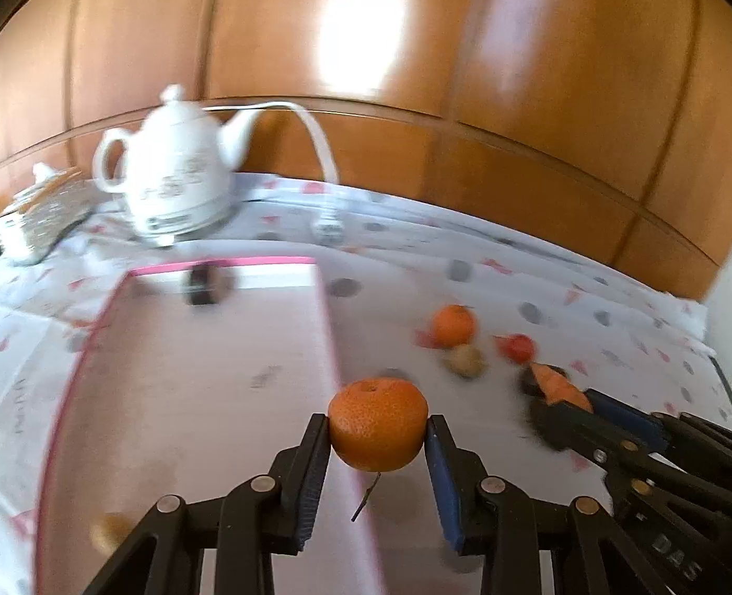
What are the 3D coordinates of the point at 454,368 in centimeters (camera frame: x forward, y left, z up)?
(24.2, -7.0, -5.5)

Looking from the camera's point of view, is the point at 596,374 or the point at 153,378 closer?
the point at 153,378

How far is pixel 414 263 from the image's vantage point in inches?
13.48

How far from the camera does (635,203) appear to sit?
40.1cm

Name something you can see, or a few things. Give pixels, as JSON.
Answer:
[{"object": "tray", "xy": [326, 308]}]

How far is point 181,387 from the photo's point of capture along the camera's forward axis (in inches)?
7.31

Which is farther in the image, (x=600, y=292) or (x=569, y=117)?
(x=600, y=292)

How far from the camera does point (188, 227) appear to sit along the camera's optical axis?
1.104ft

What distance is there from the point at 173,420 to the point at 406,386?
0.153 meters

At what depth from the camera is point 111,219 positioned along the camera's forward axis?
0.373 metres

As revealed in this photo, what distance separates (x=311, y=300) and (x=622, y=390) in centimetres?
34.5

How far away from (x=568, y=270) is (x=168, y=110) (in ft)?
1.939

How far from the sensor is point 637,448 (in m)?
0.079

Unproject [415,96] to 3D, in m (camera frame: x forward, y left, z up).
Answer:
(0.379, -0.064, 0.280)

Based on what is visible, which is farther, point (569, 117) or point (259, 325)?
point (569, 117)

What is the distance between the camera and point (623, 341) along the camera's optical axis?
0.333 m

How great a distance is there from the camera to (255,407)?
0.609ft

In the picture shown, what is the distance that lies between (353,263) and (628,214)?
0.498m
